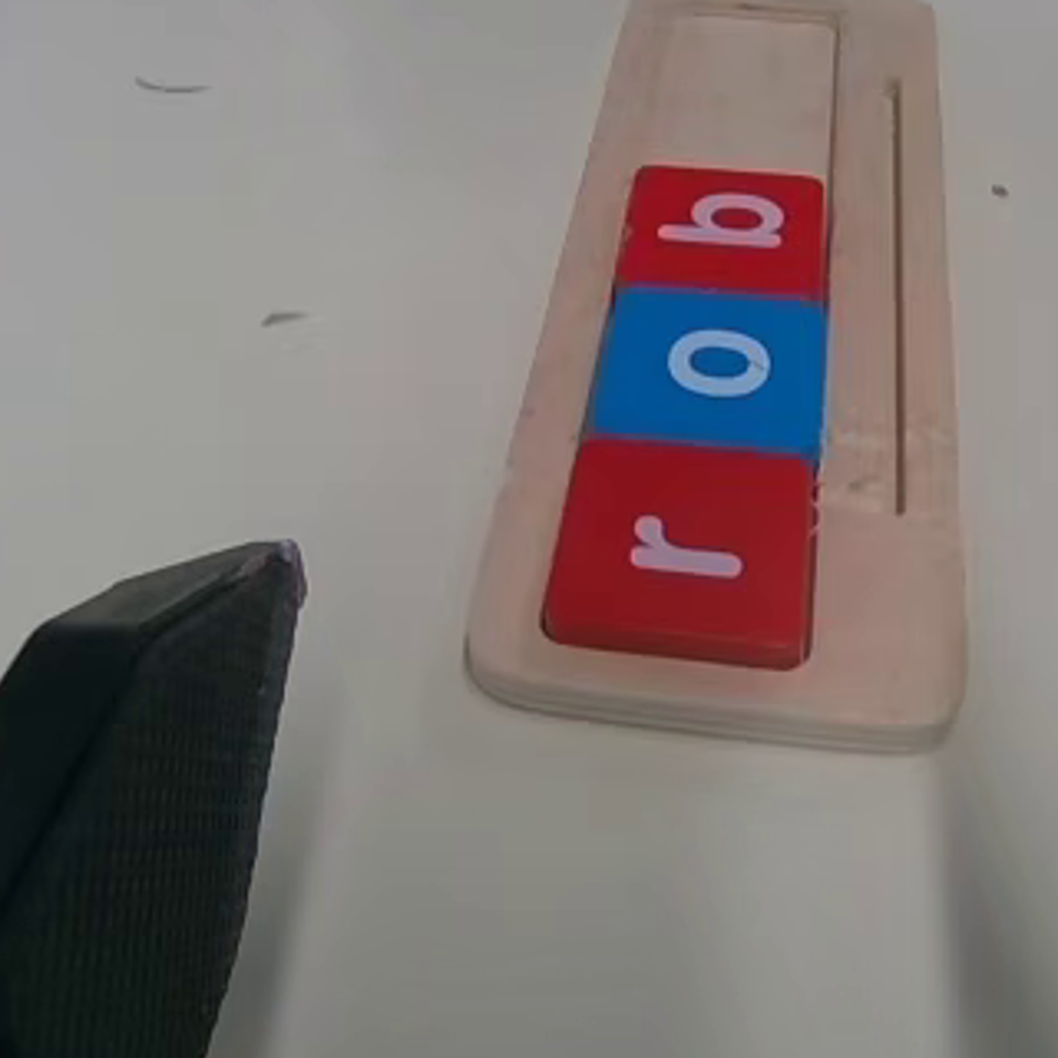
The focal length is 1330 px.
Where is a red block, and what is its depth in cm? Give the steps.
Position in the image: (689, 543)
Edges: (559, 542), (810, 564)
Size in pixels = √((810 - 559)² + (564 - 542)²) = 252 px
Real size ≈ 3.1 cm
Depth = focal length · real size / size in pixels = 1330 · 3.1 / 252 = 16.4 cm
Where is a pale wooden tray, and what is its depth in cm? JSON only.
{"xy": [732, 77], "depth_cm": 25.0}
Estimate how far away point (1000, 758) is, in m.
0.16
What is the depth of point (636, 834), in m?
0.15
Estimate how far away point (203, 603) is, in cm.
8.3
